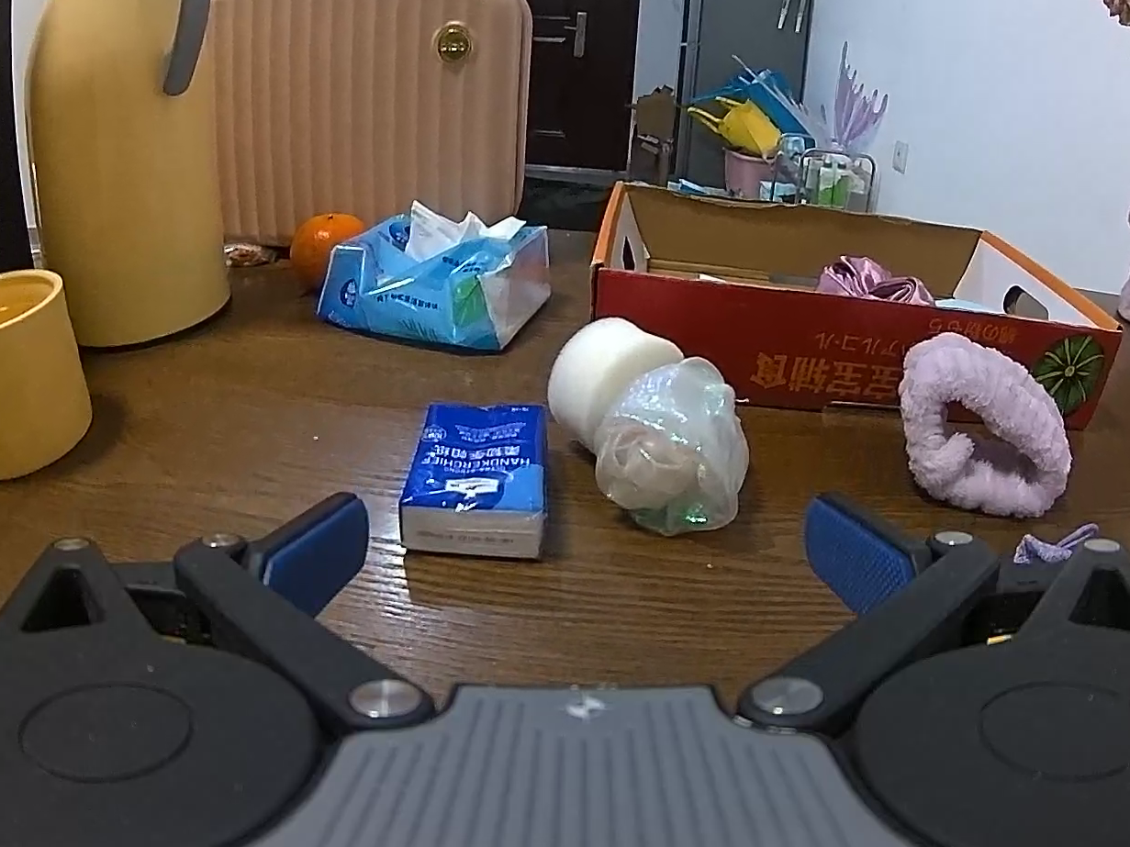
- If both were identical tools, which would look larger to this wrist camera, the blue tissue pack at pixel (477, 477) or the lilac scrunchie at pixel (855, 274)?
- The blue tissue pack
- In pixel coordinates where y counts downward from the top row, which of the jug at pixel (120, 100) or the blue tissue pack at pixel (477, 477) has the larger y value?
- The blue tissue pack
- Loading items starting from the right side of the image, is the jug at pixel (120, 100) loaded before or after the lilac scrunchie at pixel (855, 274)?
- After
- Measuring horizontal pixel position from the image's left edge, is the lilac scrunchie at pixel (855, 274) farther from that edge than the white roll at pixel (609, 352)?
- Yes
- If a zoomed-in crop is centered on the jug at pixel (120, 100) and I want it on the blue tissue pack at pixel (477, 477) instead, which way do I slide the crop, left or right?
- Right
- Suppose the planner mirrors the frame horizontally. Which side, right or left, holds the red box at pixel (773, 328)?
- Left
